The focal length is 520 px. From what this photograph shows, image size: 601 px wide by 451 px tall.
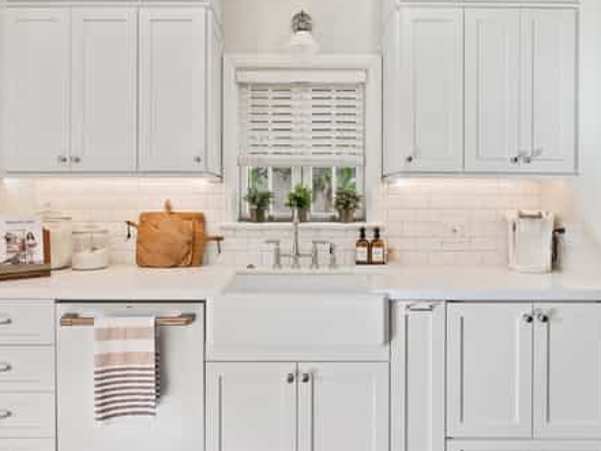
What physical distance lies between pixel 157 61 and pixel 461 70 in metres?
1.51

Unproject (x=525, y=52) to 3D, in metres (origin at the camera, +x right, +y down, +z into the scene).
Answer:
(1.12, -0.86, 2.55)

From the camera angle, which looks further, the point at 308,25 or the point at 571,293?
the point at 308,25

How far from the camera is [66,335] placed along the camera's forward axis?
220cm

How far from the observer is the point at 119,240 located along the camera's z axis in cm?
298

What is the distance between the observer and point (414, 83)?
2.56 m

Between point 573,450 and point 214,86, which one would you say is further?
point 214,86

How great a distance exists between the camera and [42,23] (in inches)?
99.9

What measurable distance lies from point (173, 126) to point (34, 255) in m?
0.92

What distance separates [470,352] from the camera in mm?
2228

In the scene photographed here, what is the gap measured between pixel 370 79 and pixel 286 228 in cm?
96

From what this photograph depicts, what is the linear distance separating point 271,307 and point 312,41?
4.84 ft

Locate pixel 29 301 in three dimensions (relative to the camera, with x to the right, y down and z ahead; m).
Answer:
(-1.14, 0.32, 2.20)

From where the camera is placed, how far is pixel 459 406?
2242 mm

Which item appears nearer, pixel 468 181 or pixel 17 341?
pixel 17 341

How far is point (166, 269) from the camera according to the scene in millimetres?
2822

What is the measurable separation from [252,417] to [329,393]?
337 millimetres

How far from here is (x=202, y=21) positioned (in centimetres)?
256

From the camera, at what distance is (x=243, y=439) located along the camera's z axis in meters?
2.22

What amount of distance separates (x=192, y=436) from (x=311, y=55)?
2025 millimetres

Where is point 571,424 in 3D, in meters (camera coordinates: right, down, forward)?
(1.15, 0.84, 2.24)
